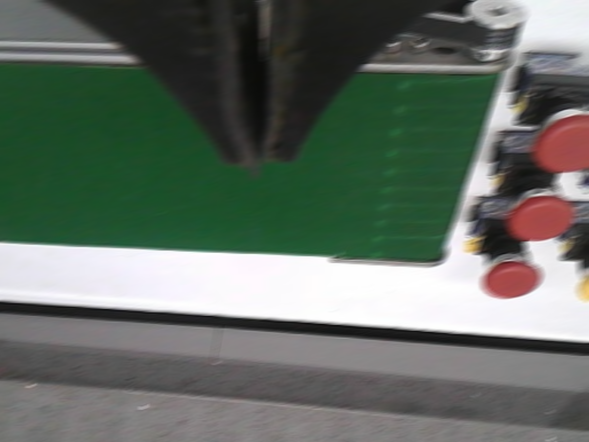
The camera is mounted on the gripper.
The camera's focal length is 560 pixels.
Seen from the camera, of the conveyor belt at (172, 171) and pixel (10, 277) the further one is pixel (10, 277).
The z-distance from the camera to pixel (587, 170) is 42.5 cm.
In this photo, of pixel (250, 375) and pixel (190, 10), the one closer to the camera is pixel (190, 10).
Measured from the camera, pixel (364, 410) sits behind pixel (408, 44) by 21.8 cm.
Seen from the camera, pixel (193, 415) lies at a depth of 55.2 cm.
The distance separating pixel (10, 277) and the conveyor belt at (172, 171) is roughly 31.1 cm.
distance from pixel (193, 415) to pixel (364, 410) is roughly 17.1 cm
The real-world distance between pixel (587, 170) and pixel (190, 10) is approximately 42.6 cm.
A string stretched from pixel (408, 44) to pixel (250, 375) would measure 35.8 cm.
